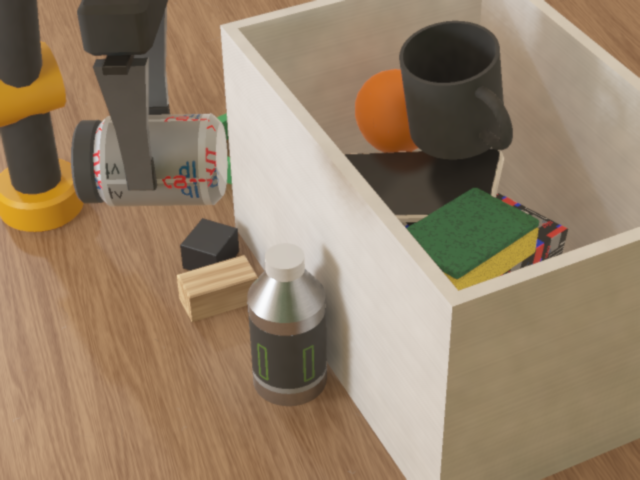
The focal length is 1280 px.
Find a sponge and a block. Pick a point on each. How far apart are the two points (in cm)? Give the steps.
Sponge: pixel (476, 237), depth ≈ 95.9 cm
Block: pixel (209, 245), depth ≈ 114.7 cm
Gap in the image plane ≈ 21.6 cm
Depth gap = 114.7 - 95.9 = 18.8 cm
Straight-line distance = √(gap in the image plane² + depth gap²) = √(21.6² + 18.8²) = 28.6 cm
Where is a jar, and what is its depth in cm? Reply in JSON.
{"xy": [174, 155], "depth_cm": 82.8}
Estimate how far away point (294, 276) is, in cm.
97.0
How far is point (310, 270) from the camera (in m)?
1.043
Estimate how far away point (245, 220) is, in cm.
117.3
